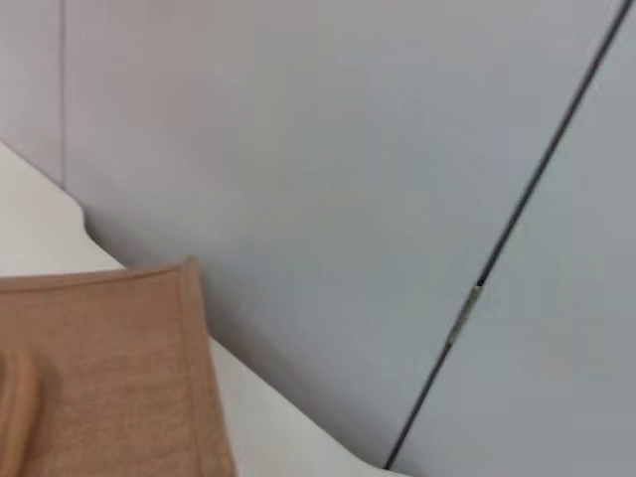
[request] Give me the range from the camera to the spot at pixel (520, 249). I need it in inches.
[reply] 12.9in.
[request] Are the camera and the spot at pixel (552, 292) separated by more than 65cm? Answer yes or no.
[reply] No.
